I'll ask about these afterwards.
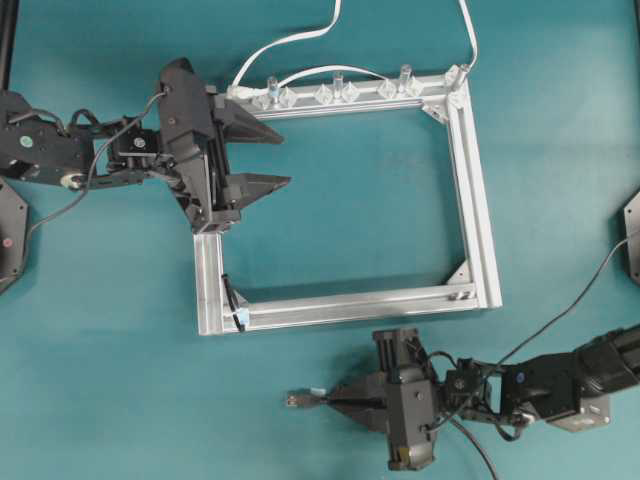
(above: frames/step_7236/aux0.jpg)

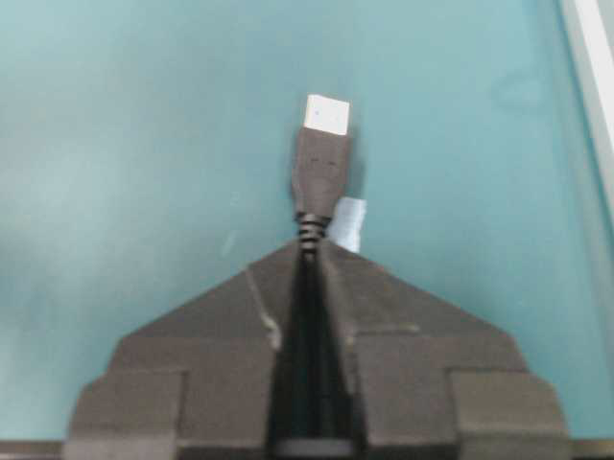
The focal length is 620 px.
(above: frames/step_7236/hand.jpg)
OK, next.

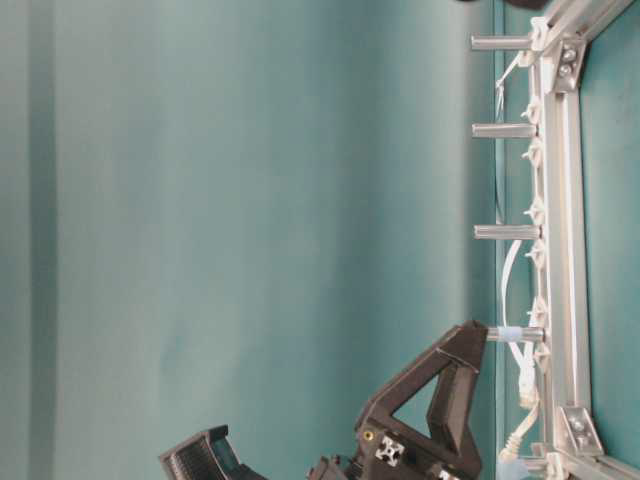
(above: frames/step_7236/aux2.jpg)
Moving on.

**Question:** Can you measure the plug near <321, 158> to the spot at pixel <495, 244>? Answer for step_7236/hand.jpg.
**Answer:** roughly 50 mm

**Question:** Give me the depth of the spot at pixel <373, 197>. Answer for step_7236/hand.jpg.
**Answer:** roughly 159 mm

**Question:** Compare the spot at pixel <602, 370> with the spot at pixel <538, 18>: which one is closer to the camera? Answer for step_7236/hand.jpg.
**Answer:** the spot at pixel <602, 370>

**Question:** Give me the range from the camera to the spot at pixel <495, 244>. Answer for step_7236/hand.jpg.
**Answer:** roughly 156 mm

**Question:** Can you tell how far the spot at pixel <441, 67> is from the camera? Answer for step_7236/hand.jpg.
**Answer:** roughly 177 mm

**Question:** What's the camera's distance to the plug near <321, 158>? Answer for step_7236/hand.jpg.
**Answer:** roughly 165 mm

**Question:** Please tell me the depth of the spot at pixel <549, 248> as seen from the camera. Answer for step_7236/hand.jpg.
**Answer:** roughly 157 mm

